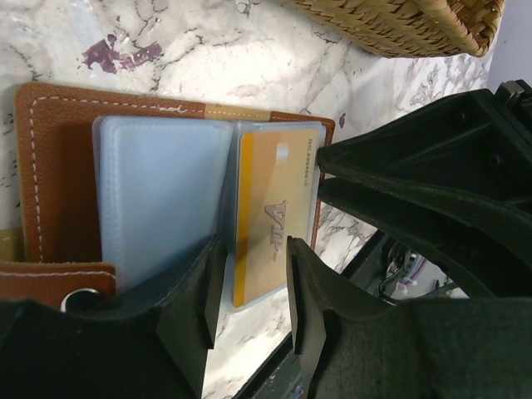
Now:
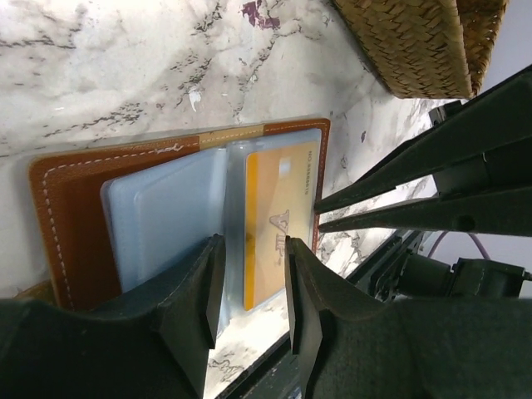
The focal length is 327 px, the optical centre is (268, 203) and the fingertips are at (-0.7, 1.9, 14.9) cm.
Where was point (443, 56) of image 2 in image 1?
[423, 22]
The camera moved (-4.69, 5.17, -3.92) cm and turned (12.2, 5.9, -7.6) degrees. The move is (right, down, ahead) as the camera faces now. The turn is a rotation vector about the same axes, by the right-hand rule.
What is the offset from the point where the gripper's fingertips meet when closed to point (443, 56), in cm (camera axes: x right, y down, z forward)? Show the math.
Same point in image 1: (423, 22)
Lens distortion: small
With the camera's turn undone = (423, 22) rotated by (-12.2, -5.9, 7.6) degrees = (389, 126)
Disparity in y = 126 - 56 = 70 px
Pixels from centre = 126 - 203 = -77 px
Depth = (focal length * move down - pixels from centre * move ahead) / disparity = (327 * 5.17 - (-77) * (-3.92)) / 70 = (1690.59 - 301.84) / 70 = 1388.75 / 70 = 19.8 cm
Right of the camera: about 10.7 cm
Down from the camera: about -9.1 cm
From the fingertips = (right, down, depth) - fingertips = (10.7, -9.1, 19.8) - (-0.7, 1.9, 14.9) = (11.4, -11.0, 4.9) cm
Between the fingers? no
